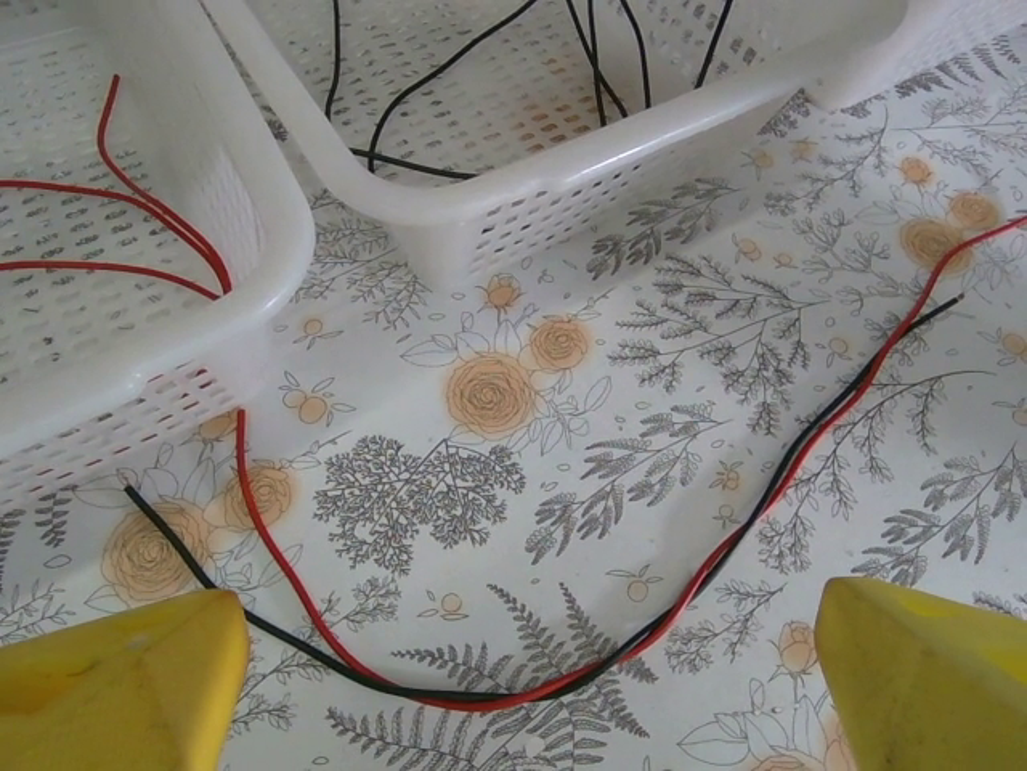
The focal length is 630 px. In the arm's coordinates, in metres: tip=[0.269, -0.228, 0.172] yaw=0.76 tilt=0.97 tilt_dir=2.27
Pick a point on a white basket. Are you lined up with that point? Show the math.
White basket: pixel (116, 362)
Going straight down, the gripper lands at: (496, 686)
Error right in the image ~ -0.102 m
Error up in the image ~ 0.068 m
Image right, in the arm's axes = (cos(yaw), sin(yaw)) = (cos(0.76), sin(0.76)) = (0.725, 0.689)
Image up, in the arm's axes = (-sin(yaw), cos(yaw)) = (-0.689, 0.725)
Move = error right * image right + error up * image up = -0.102 * (0.725, 0.689) + 0.068 * (-0.689, 0.725) = (-0.121, -0.021) m
Goal = tip + move = (0.269, -0.228) + (-0.121, -0.021) = (0.148, -0.249) m
Length of the move = sqrt((-0.121)**2 + (-0.021)**2) = 0.123 m
Lined up (within 0.02 m)? 0.123 >= 0.02, so no
